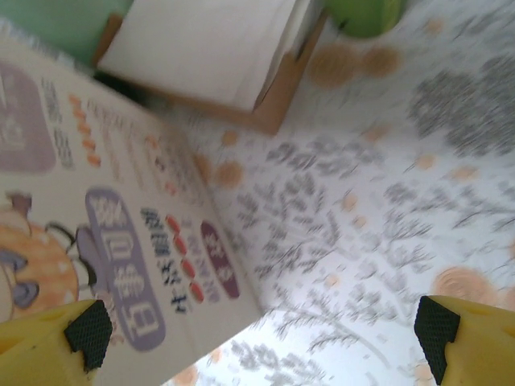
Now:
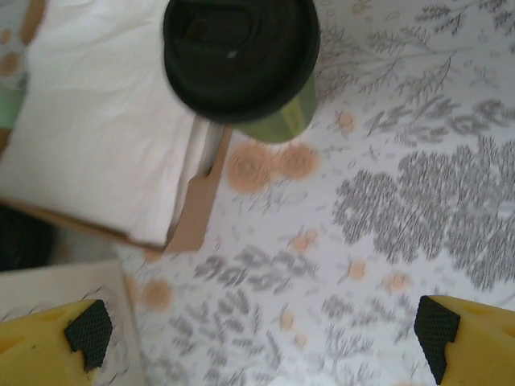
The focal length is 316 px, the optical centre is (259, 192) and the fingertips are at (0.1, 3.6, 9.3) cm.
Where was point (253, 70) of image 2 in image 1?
out of view
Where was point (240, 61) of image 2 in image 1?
out of view
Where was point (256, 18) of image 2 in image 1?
out of view
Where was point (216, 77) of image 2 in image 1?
out of view
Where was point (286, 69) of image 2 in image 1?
out of view
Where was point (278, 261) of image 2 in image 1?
[348, 150]
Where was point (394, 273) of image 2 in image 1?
[462, 166]
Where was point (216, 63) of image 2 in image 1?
out of view
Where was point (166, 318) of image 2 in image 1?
[235, 195]
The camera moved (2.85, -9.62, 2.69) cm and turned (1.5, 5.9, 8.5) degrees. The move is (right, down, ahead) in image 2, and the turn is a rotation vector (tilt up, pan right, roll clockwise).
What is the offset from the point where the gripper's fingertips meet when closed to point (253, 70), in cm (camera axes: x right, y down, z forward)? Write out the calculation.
In image 1: out of view, so can't triangulate
Estimated depth ~ 14.9 cm
Right of the camera = (x - centre x) * depth / focal length = (253 - 259) * 14.9 / 316 = -0.3 cm
Down from the camera = (y - centre y) * depth / focal length = (70 - 192) * 14.9 / 316 = -5.8 cm
From the fingertips = (right, down, depth) - fingertips = (-0.3, -5.8, 14.9) - (0.1, 3.6, 9.3) = (-0.4, -9.4, 5.6) cm
Between the fingers? no
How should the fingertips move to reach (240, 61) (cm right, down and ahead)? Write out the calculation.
In image 1: out of view, so can't triangulate
Estimated depth ~ 15.1 cm
Right of the camera = (x - centre x) * depth / focal length = (240 - 259) * 15.1 / 316 = -0.9 cm
Down from the camera = (y - centre y) * depth / focal length = (61 - 192) * 15.1 / 316 = -6.3 cm
From the fingertips = (right, down, depth) - fingertips = (-0.9, -6.3, 15.1) - (0.1, 3.6, 9.3) = (-1.0, -9.9, 5.8) cm
Between the fingers? no
